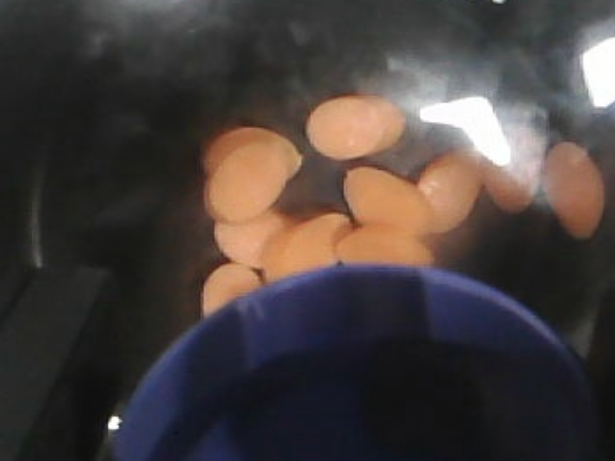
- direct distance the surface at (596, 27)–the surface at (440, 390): 143 mm
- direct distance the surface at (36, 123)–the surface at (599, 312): 144 mm
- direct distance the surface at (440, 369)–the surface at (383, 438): 11 mm
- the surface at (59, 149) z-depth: 215 mm
